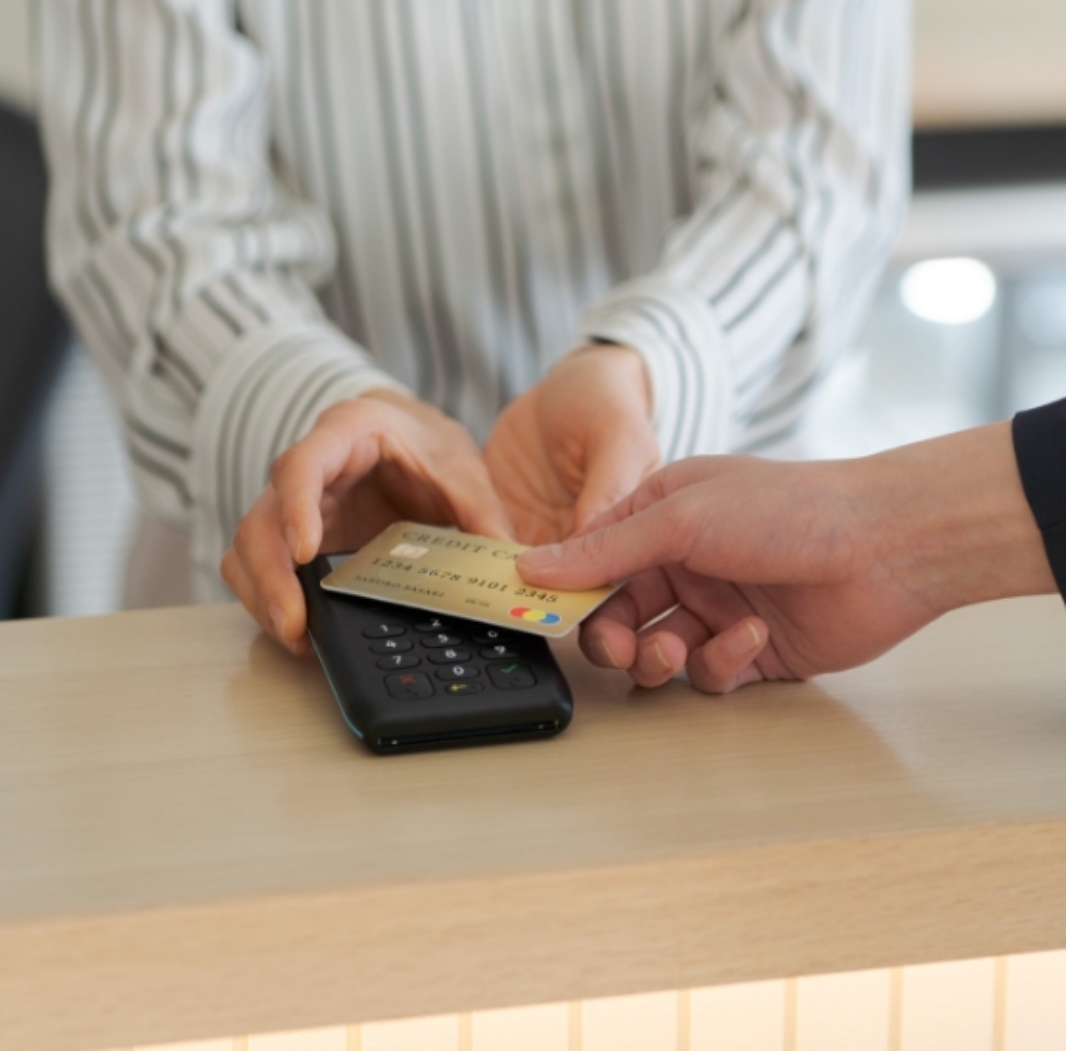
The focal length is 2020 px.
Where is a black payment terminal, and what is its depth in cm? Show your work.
Pixel: (430, 672)
Opposite edges: (307, 630), (568, 720)
Apparent span = √((568 − 307)² + (720 − 630)²) = 276 px
Actual span ≈ 9.4 cm
Distance = focal length × actual span / apparent span = 2020 × 9.4 / 276 = 68.8 cm
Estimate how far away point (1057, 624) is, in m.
0.777
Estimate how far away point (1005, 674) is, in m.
0.730
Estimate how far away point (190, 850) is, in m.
0.598
